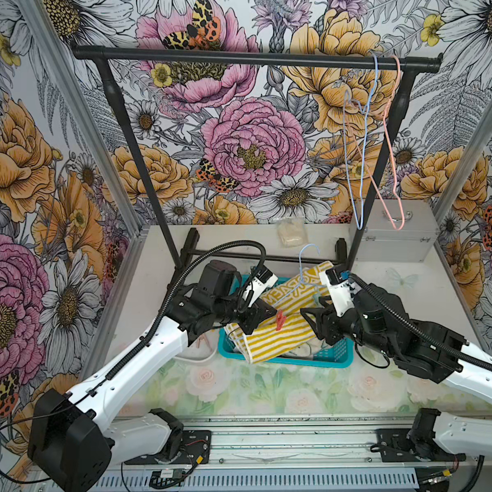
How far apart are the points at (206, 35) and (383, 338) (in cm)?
82.1
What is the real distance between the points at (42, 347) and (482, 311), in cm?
125.8
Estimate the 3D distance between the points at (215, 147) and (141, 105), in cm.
24.0
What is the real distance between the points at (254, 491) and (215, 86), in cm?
102.6
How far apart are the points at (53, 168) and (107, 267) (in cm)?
38.0
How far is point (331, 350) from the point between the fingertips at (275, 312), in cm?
25.9
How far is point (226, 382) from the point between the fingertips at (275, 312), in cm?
26.5
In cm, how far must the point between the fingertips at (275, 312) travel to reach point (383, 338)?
29.9
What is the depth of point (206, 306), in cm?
60.0
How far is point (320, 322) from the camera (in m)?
0.594
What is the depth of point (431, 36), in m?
0.789
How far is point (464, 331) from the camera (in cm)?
97.1
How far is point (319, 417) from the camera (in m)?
0.822
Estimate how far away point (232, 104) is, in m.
0.911
